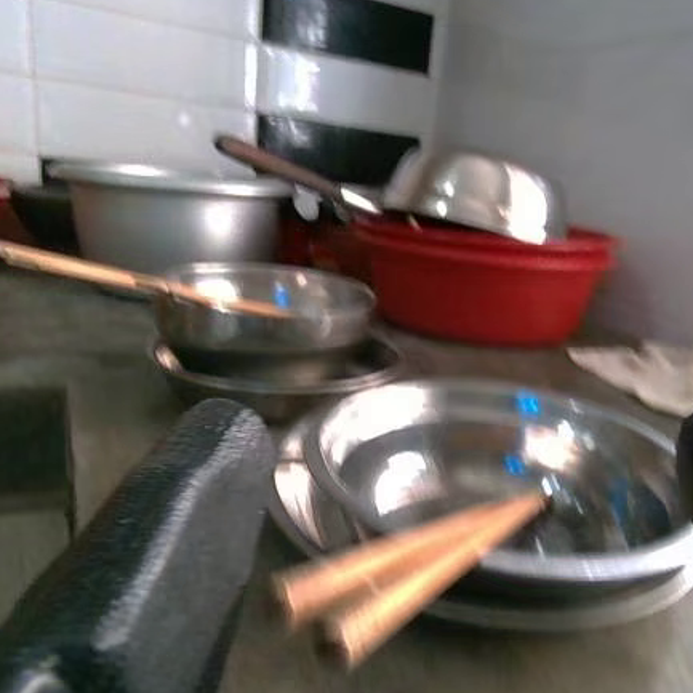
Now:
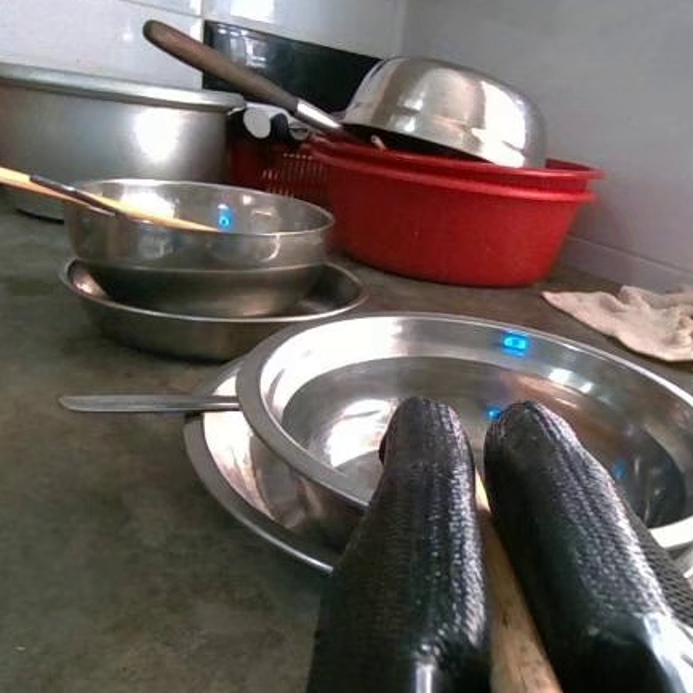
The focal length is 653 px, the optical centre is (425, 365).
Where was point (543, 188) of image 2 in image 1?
[565, 258]
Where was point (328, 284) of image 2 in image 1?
[373, 352]
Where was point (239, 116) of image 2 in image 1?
[290, 201]
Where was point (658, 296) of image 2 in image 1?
[677, 353]
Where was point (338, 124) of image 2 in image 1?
[378, 209]
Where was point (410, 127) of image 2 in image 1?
[442, 210]
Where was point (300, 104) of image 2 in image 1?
[343, 191]
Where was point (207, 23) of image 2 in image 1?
[260, 117]
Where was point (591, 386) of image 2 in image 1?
[595, 444]
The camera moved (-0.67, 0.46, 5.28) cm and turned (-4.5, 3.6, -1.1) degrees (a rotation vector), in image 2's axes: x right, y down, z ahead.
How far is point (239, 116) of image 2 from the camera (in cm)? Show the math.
Match in image 1: (290, 201)
Lens distortion: small
Corrected for the turn = (290, 201) rotated by (4.5, -3.6, 1.1) degrees = (247, 139)
Disparity in y = 139 - 116 = 23 px
Pixels from centre = 139 - 365 = -226 px
Depth = (focal length · move down - pixels from centre · move ahead) / disparity = (653 · 0.46 - (-226) · 5.28) / 23 = (300.38 - (-1193.28)) / 23 = 1493.66 / 23 = 64.9 cm
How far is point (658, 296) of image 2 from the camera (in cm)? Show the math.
Match in image 1: (677, 353)
Lens distortion: small
Corrected for the turn = (677, 353) rotated by (4.5, -3.6, 1.1) degrees = (633, 307)
Disparity in x = 633 - 658 = -25 px
Pixels from centre = 633 - 425 = 208 px
Depth = (focal length · move right - pixels from centre · move ahead) / disparity = (653 · (-0.67) - 208 · 5.28) / (-25) = (-437.51 - 1098.24) / (-25) = -1535.75 / (-25) = 61.4 cm
